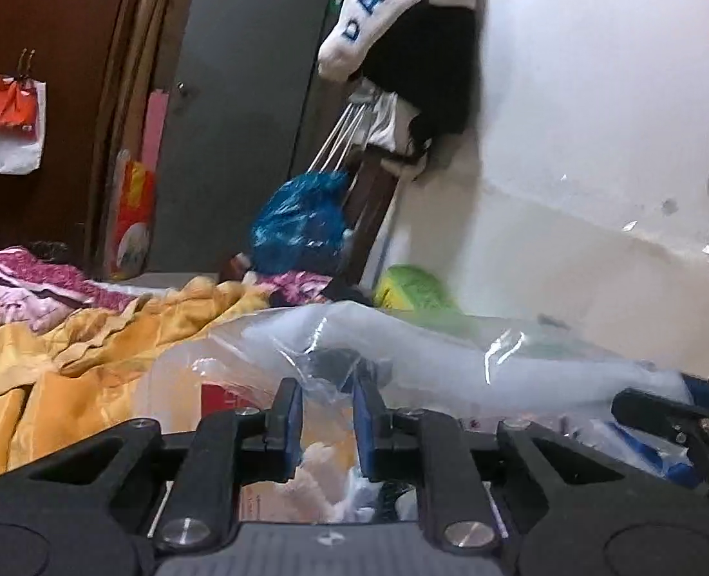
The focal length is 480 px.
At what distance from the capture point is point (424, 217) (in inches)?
57.71

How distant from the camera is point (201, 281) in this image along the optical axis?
1.149m

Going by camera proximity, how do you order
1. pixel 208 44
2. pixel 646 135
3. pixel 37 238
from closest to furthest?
pixel 646 135
pixel 37 238
pixel 208 44

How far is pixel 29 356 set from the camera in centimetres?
70.4

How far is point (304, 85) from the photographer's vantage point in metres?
2.494

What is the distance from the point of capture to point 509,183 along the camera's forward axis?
115.1 cm

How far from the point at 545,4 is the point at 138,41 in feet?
6.368

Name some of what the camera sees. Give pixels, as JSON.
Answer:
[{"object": "clear plastic bag", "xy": [455, 358]}]

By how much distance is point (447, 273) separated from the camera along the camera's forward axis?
135.3 centimetres

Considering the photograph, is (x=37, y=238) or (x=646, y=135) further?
(x=37, y=238)

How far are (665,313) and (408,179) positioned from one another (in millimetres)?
907

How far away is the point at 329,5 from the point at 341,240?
159.5cm

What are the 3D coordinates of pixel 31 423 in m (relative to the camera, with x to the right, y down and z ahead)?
(-0.439, 0.189, 0.533)

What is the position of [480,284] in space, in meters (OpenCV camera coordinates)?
(0.328, -0.009, 1.223)

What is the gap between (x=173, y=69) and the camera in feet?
7.017

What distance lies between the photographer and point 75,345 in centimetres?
85.4

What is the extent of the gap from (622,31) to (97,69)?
1.994m

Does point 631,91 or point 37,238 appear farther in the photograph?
point 37,238
